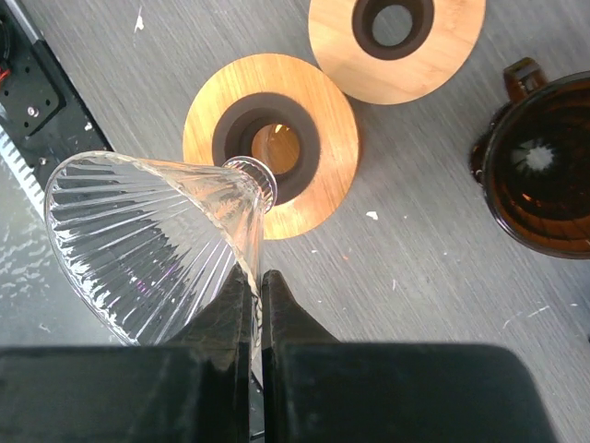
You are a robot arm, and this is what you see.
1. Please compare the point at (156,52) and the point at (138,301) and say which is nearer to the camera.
The point at (138,301).
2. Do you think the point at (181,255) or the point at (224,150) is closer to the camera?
The point at (181,255).
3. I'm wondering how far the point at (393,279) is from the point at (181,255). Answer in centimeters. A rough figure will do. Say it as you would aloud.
Twenty-four centimetres.
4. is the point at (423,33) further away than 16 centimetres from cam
Yes.
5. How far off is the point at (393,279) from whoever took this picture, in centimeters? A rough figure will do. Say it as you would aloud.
Thirty-six centimetres.
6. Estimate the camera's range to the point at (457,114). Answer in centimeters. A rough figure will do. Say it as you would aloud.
Thirty-two centimetres.
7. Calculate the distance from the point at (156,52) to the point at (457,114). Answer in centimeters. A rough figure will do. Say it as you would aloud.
Twenty-seven centimetres.
